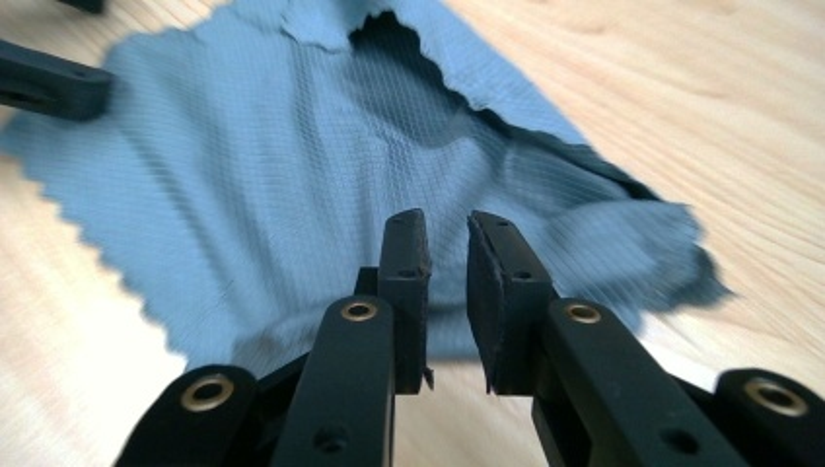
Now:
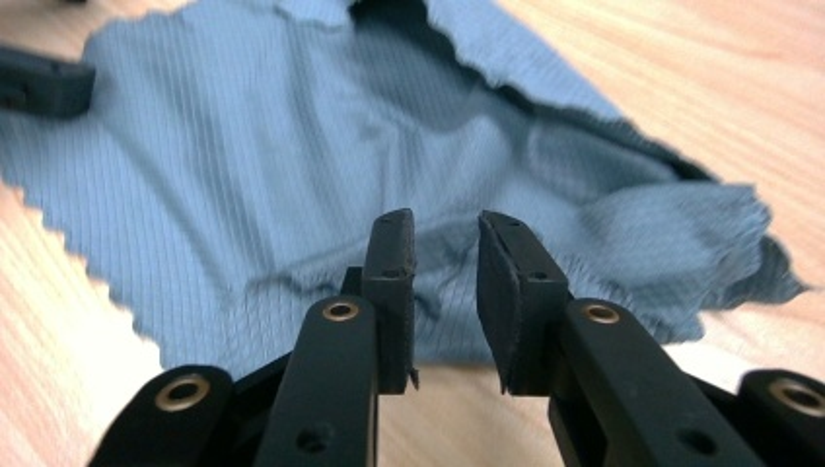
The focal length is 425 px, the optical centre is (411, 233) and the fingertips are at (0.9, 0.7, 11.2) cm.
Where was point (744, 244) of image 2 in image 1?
[682, 253]
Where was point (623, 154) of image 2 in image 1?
[584, 174]
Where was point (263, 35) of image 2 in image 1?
[270, 53]
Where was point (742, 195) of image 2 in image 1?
[681, 212]
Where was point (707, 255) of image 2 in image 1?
[651, 263]
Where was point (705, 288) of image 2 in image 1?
[650, 292]
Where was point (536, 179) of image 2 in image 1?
[510, 194]
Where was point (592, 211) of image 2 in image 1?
[557, 223]
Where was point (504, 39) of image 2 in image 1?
[487, 69]
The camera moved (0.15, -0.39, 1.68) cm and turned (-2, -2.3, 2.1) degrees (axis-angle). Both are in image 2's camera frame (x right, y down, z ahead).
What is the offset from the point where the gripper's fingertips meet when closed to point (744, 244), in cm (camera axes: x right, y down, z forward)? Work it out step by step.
Match in image 1: (682, 253)
Lens distortion: small
With the camera's turn undone = (682, 253) rotated by (2, 2.3, -2.1) degrees = (707, 228)
Disparity in x = 707 - 744 = -37 px
Pixels from centre = 707 - 411 = 296 px
Depth = (focal length * move right - pixels from centre * move ahead) / disparity = (425 * 0.15 - 296 * 1.68) / (-37) = (63.75 - 497.28) / (-37) = -433.53 / (-37) = 11.7 cm
Right of the camera = (x - centre x) * depth / focal length = (744 - 411) * 11.7 / 425 = 9.2 cm
Down from the camera = (y - centre y) * depth / focal length = (244 - 233) * 11.7 / 425 = 0.3 cm
From the fingertips = (right, down, depth) - fingertips = (9.2, 0.3, 11.7) - (0.9, 0.7, 11.2) = (8.3, -0.4, 0.5) cm
Between the fingers? no
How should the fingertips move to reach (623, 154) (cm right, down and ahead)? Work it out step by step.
Match in image 1: (584, 174)
Lens distortion: small
With the camera's turn undone = (584, 174) rotated by (2, 2.3, -2.1) degrees = (603, 151)
Disparity in x = 603 - 623 = -20 px
Pixels from centre = 603 - 411 = 192 px
Depth = (focal length * move right - pixels from centre * move ahead) / disparity = (425 * 0.15 - 192 * 1.68) / (-20) = (63.75 - 322.56) / (-20) = -258.81 / (-20) = 12.9 cm
Right of the camera = (x - centre x) * depth / focal length = (623 - 411) * 12.9 / 425 = 6.4 cm
Down from the camera = (y - centre y) * depth / focal length = (154 - 233) * 12.9 / 425 = -2.4 cm
From the fingertips = (right, down, depth) - fingertips = (6.4, -2.4, 12.9) - (0.9, 0.7, 11.2) = (5.5, -3.1, 1.7) cm
Between the fingers? no
